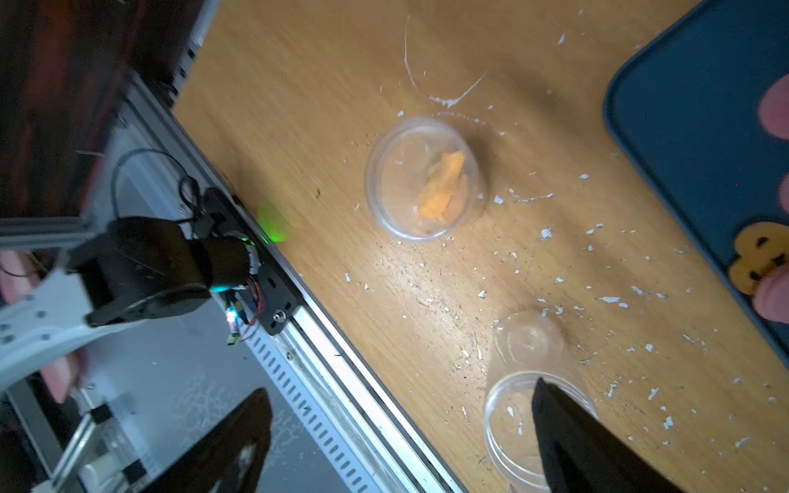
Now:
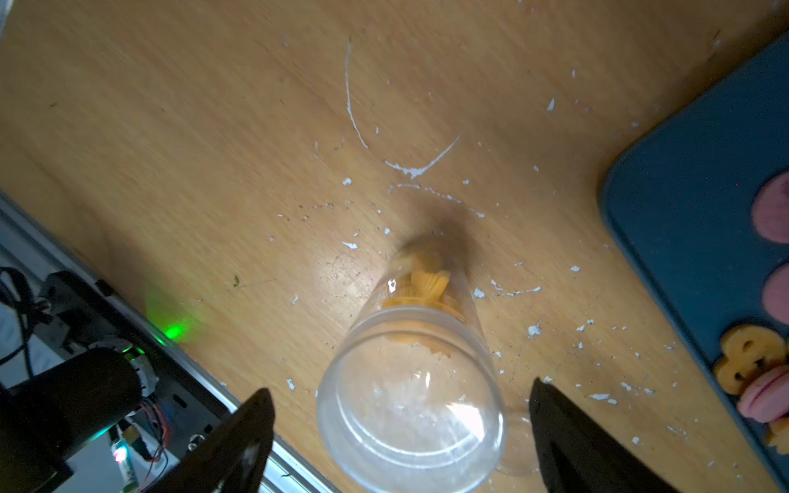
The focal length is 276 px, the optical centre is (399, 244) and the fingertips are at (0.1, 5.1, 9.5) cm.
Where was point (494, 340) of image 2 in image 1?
[511, 242]
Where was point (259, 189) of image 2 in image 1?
[339, 123]
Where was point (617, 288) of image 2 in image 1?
[624, 193]
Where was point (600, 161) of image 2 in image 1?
[605, 80]
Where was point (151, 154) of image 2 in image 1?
[275, 106]
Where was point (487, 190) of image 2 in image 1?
[507, 112]
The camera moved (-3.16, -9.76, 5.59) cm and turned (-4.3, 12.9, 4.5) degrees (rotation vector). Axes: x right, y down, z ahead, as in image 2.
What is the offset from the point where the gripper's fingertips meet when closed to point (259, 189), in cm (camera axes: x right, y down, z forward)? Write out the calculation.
Match in image 1: (339, 123)
Lens distortion: small, but non-square pixels can throw off triangulation
Depth by eye: about 21.6 cm
Right of the camera: about -11.0 cm
Down from the camera: about -4.0 cm
From the fingertips = (right, down, depth) - fingertips = (-11.0, -4.0, 21.6) - (0.1, 5.1, 9.5) = (-11.1, -9.1, 12.1) cm
Between the fingers? no
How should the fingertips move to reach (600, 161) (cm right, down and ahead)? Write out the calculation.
Match in image 1: (605, 80)
Lens distortion: small, but non-square pixels can throw off triangulation
Depth by eye: about 18.2 cm
Right of the camera: about 13.3 cm
Down from the camera: about -5.1 cm
From the fingertips = (right, down, depth) - fingertips = (13.3, -5.1, 18.2) - (0.1, 5.1, 9.5) = (13.2, -10.2, 8.7) cm
Between the fingers? no
